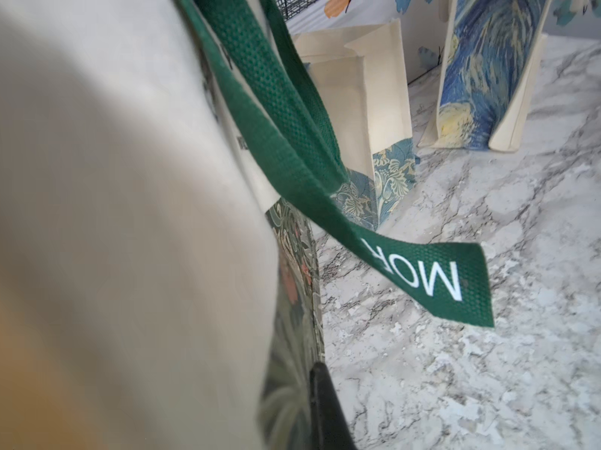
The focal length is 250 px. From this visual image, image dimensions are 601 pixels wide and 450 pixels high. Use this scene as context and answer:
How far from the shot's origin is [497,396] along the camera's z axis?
25.8 centimetres

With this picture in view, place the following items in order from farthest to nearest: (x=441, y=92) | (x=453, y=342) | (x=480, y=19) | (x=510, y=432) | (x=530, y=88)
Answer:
1. (x=530, y=88)
2. (x=441, y=92)
3. (x=480, y=19)
4. (x=453, y=342)
5. (x=510, y=432)

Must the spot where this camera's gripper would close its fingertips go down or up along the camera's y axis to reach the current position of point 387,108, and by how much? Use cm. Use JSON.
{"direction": "up", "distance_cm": 19.5}

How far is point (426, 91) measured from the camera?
59.6 cm

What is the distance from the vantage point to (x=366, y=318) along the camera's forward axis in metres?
0.343

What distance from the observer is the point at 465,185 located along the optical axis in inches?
16.38

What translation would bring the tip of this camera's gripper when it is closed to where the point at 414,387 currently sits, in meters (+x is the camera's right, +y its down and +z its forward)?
(0.129, 0.118, 0.188)

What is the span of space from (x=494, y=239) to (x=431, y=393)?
21.0cm

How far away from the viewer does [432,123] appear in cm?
48.9

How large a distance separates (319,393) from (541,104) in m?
0.623

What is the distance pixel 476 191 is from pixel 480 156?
0.075 metres

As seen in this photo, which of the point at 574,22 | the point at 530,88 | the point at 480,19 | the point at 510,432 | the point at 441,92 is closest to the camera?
the point at 510,432

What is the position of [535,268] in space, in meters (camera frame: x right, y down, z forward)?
(0.284, 0.050, 0.314)

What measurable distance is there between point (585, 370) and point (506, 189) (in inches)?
9.13

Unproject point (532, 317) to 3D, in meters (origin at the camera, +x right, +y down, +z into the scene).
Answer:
(0.257, 0.096, 0.286)

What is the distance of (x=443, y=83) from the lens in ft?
1.358

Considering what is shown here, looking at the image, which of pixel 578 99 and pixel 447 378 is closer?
pixel 447 378

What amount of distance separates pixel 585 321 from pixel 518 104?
0.367 meters

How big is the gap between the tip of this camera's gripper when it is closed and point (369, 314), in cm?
27.5

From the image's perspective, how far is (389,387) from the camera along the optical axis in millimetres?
289

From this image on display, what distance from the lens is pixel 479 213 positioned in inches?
14.97

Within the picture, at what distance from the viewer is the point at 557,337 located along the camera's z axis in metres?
0.270

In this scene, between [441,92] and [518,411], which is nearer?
[518,411]

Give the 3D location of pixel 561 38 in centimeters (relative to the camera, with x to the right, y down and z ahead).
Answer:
(54.0, -36.4, 54.9)

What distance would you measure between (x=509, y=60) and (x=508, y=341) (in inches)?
13.60

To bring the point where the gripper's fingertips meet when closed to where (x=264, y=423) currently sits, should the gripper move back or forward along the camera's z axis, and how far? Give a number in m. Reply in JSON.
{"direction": "back", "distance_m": 0.034}

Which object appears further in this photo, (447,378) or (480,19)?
(480,19)
